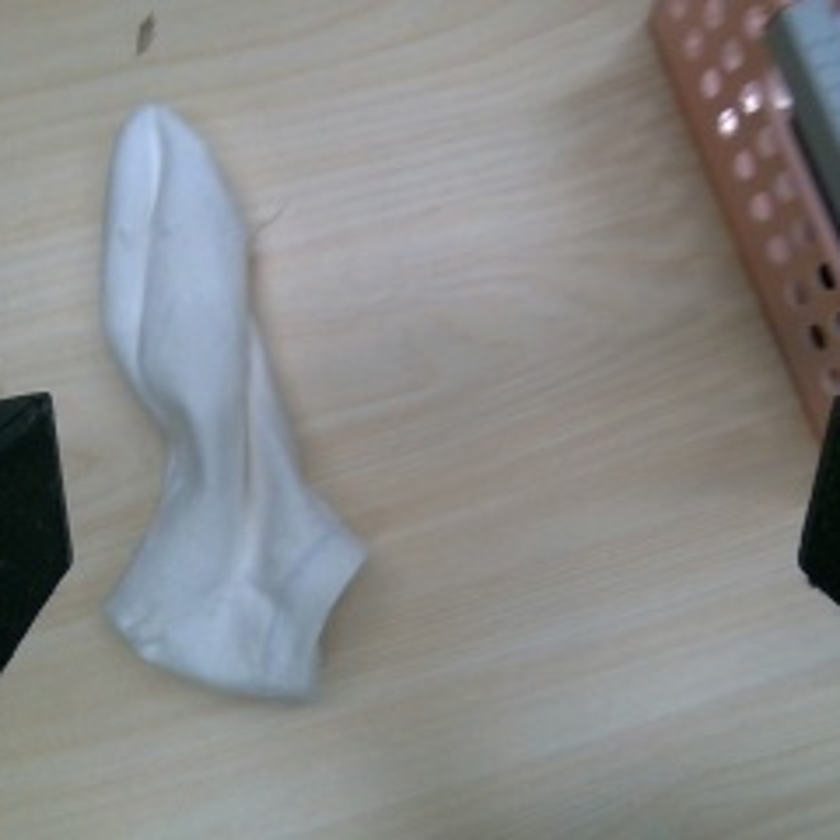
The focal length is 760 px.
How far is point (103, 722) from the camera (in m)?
0.235
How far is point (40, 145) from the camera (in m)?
0.263
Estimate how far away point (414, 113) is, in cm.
26.9
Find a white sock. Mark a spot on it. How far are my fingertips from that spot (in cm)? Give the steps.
Where the fingertips would meet: at (450, 463), depth ≈ 11.2 cm
White sock: at (250, 554), depth ≈ 24.4 cm
Forward = object depth - fingertip depth = 24.4 - 11.2 = 13.2 cm
Right of the fingertips ≈ -5.2 cm
Down from the fingertips ≈ 3.7 cm
Distance = √(forward² + right² + down²) = √(13.2² + (-5.2)² + 3.7²) = 14.7 cm
